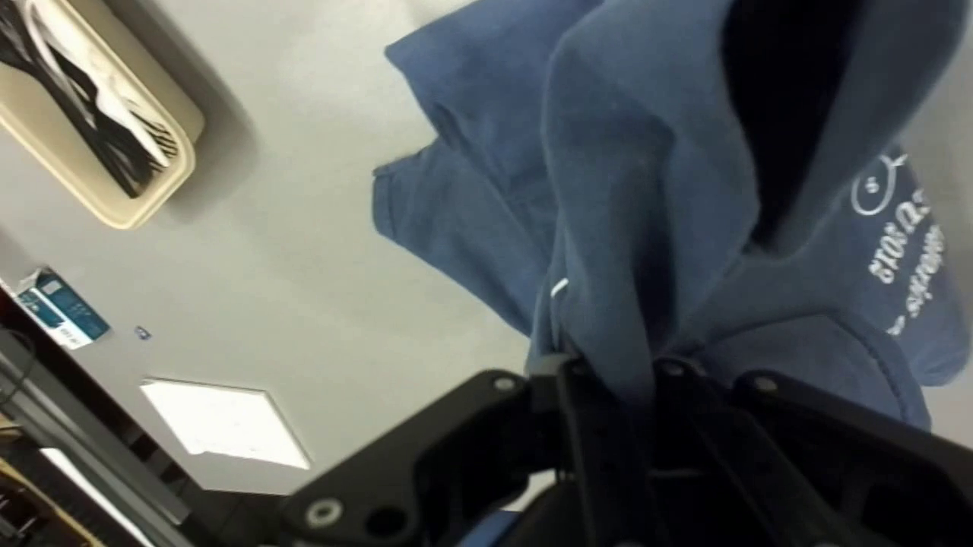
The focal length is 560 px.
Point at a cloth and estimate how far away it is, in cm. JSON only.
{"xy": [667, 203], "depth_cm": 14.9}
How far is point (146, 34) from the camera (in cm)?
38.3
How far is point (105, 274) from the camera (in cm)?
58.8
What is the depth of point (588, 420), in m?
0.101
